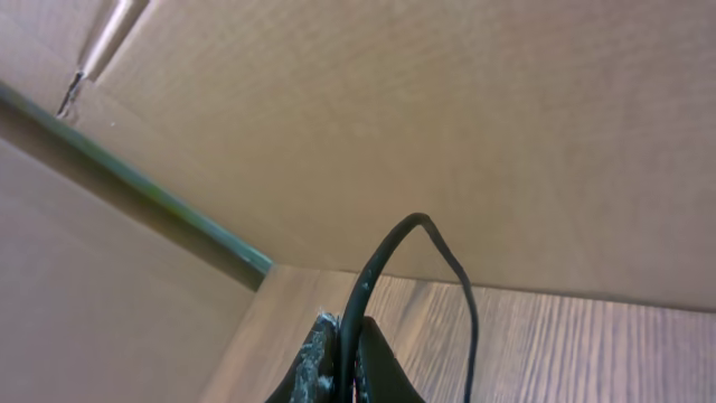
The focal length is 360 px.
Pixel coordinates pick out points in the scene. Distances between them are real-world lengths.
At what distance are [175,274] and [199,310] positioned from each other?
3.24 inches

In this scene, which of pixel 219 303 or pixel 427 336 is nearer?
pixel 427 336

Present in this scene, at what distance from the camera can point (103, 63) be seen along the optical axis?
13.64 inches

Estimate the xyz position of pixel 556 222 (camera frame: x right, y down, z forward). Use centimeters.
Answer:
(15.7, 1.8, 28.2)

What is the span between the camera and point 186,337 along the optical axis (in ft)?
2.12

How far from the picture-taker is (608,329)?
1.081 feet

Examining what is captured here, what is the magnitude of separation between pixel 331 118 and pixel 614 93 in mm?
180

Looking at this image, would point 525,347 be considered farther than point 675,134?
Yes

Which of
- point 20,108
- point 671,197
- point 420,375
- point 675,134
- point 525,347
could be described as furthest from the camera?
point 20,108

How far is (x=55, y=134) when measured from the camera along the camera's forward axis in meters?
0.54

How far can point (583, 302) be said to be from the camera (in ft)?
1.16

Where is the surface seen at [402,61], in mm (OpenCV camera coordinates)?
(28, -82, 214)

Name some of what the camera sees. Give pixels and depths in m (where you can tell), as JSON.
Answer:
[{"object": "cardboard wall", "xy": [470, 112], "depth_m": 0.226}, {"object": "single cord", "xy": [371, 274]}]

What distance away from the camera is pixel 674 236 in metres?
0.25

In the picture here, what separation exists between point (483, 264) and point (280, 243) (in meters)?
0.35

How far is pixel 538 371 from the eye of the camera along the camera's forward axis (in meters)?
0.34

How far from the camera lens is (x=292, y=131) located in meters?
0.32

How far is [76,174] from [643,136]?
681 mm
